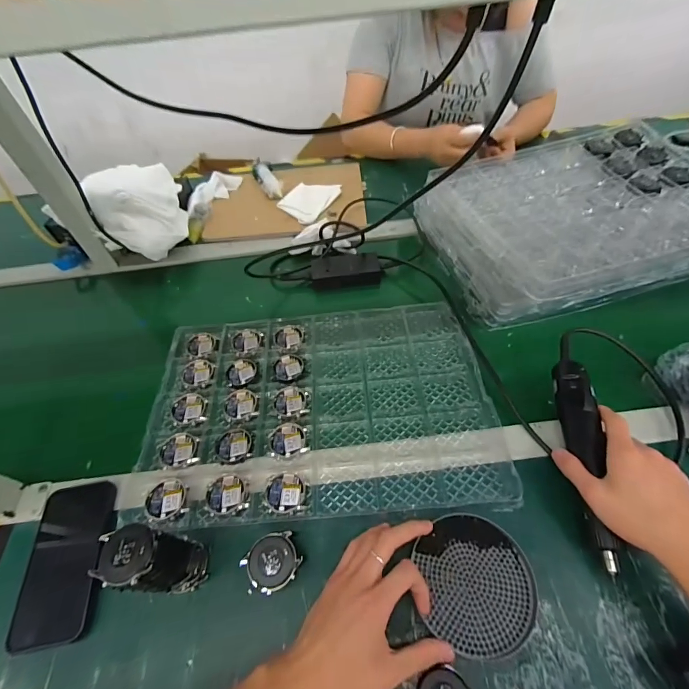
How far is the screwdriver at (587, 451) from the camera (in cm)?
38.6
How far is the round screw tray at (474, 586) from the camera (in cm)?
34.4
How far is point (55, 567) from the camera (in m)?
0.376
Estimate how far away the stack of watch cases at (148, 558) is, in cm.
33.6
